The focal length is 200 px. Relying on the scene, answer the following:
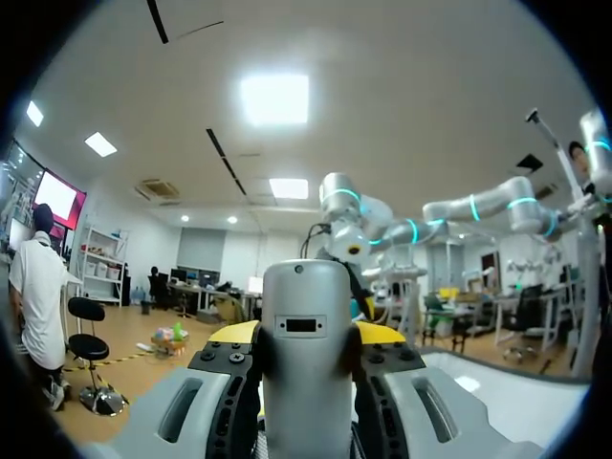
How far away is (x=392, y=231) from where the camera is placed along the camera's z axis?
0.63 metres

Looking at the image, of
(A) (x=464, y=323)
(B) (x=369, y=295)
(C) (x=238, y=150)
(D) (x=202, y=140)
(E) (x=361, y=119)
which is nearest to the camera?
(B) (x=369, y=295)

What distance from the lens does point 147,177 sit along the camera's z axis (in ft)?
8.96

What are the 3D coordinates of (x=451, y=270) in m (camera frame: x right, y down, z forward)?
(3.499, 0.831, 4.122)

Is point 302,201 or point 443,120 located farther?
point 302,201

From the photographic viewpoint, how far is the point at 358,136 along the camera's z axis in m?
2.06

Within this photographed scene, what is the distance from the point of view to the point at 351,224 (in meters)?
0.43

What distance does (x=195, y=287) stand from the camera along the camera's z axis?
167.86 inches

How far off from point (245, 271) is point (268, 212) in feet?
5.45

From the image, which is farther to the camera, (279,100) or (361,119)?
(361,119)

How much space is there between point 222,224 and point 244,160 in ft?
9.00

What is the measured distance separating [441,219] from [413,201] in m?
3.08

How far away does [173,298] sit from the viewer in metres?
4.11

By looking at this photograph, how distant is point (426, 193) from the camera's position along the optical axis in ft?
10.03

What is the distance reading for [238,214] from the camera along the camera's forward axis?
4368 millimetres

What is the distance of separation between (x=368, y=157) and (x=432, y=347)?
2.37 meters

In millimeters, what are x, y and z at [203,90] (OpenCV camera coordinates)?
(-1046, -1421, 1373)

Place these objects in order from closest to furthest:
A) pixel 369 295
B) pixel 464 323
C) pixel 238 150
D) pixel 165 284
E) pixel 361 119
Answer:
pixel 369 295 < pixel 361 119 < pixel 238 150 < pixel 464 323 < pixel 165 284

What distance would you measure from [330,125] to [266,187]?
1.76 meters

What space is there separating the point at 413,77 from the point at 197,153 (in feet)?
8.99

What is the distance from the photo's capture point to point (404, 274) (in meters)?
1.85

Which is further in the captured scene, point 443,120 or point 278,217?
point 278,217

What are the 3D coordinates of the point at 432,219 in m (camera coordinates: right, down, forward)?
(0.493, -0.070, 0.717)
